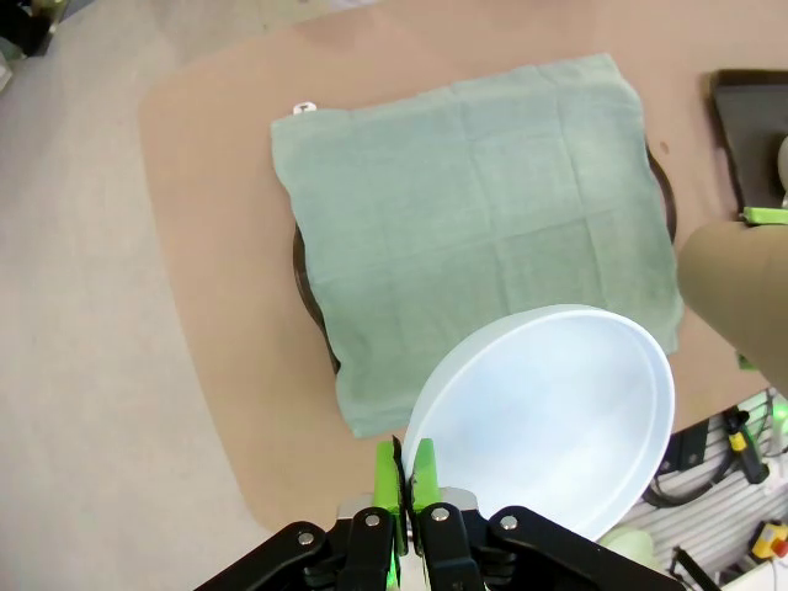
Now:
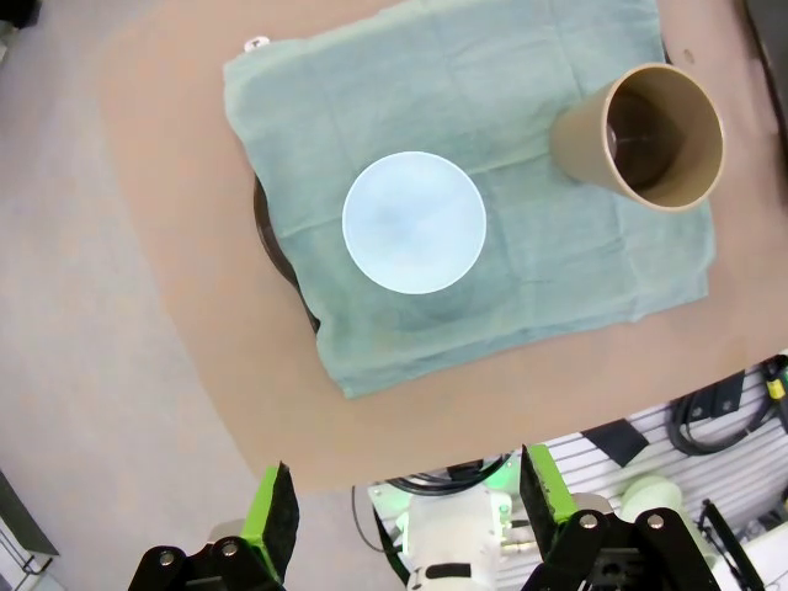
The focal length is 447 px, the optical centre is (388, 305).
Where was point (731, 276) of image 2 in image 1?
[696, 335]
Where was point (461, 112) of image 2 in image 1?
[478, 189]
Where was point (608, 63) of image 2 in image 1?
[599, 153]
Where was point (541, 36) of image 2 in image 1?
[546, 128]
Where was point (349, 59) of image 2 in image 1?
[389, 134]
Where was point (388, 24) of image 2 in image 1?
[424, 107]
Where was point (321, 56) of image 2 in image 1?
[366, 128]
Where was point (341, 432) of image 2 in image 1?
[347, 472]
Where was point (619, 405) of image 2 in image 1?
hidden
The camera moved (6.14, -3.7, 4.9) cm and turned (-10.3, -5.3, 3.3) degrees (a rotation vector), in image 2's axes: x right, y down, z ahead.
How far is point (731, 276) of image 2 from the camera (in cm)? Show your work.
In image 1: (696, 335)
Lens distortion: too large to triangulate
Depth by eye ≈ 41.6 cm
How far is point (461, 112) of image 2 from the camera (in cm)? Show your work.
In image 1: (478, 189)
Lens distortion: too large to triangulate
Depth by eye ≈ 36.3 cm
